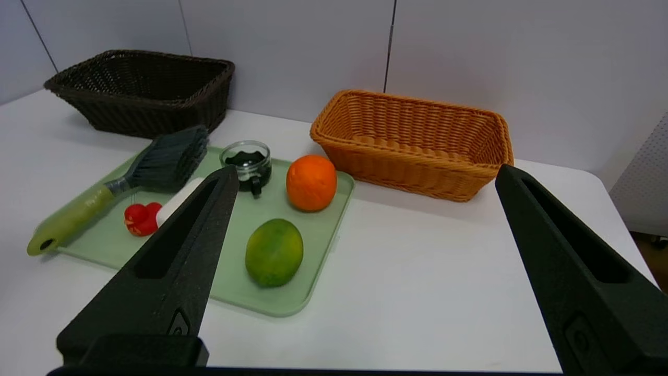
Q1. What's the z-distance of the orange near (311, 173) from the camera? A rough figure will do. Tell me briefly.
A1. 18 inches or so.

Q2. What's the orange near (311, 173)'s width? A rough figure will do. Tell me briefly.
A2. Looks like 3 inches.

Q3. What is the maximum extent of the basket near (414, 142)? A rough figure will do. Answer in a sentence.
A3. My estimate is 11 inches.

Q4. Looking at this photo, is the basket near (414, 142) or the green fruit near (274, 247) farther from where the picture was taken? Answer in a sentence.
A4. I'd go with the basket.

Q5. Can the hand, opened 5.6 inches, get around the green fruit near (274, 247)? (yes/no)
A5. yes

